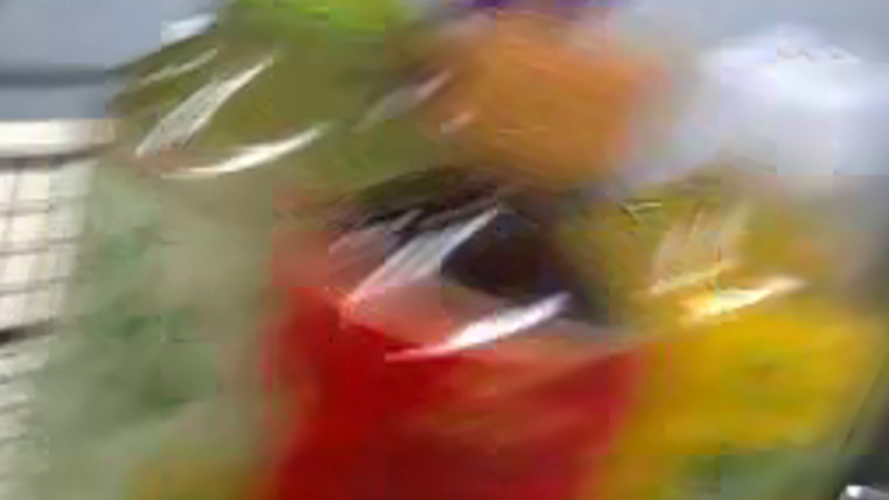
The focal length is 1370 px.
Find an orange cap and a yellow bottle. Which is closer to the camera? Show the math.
Orange cap: at (540, 103), depth ≈ 18.3 cm
Yellow bottle: at (768, 309), depth ≈ 22.2 cm
Compare the depths: 18.3 < 22.2
Closer to the camera: orange cap
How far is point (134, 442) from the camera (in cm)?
24.8
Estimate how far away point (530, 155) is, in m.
0.186
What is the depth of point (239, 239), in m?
0.227
